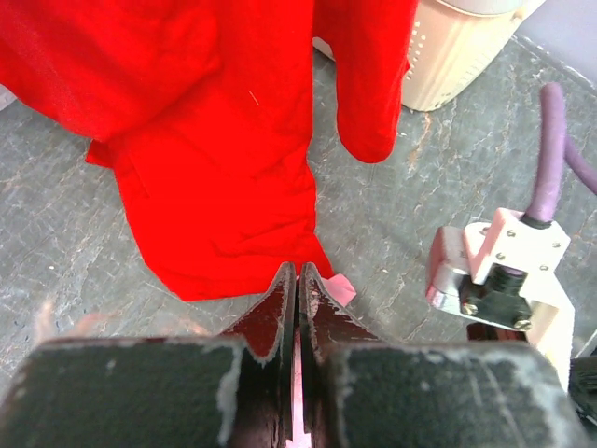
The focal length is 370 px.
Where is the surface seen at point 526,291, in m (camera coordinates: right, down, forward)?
(0.080, 0.025, 0.130)

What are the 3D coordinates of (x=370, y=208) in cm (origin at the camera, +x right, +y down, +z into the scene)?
(7.9, -1.8, 43.1)

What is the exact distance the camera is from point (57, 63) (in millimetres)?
264

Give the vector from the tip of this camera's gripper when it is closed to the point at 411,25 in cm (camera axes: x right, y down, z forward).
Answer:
(6.7, -13.8, 6.7)

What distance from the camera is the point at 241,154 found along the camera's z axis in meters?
0.359

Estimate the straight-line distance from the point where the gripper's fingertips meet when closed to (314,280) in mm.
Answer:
29

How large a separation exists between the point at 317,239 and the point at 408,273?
10.9cm

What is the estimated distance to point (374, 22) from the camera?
207mm

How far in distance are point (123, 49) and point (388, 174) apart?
0.308 m

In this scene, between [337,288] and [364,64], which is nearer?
[364,64]

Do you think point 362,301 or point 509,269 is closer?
point 509,269

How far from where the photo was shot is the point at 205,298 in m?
0.396

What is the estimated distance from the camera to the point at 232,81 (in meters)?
0.279

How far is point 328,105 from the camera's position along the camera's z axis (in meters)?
0.470

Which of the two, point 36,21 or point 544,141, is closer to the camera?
point 544,141

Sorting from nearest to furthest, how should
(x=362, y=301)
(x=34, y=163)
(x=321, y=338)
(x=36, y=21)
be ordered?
(x=321, y=338), (x=36, y=21), (x=362, y=301), (x=34, y=163)

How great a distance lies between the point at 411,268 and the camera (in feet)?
1.349

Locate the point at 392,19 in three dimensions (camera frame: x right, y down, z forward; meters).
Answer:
(0.049, -0.115, 0.203)

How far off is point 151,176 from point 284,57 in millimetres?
241

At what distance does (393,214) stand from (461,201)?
8.4cm

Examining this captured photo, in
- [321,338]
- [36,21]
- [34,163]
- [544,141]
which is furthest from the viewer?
[34,163]

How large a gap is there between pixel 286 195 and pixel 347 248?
93 mm

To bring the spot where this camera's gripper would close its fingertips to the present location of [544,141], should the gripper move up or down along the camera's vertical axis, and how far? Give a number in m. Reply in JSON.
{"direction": "up", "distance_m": 0.048}

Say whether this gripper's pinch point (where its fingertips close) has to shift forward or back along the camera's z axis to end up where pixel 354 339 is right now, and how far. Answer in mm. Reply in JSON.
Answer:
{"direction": "back", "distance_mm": 73}

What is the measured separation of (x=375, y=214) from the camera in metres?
0.429

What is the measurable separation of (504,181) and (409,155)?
0.385 feet

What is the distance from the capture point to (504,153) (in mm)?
450
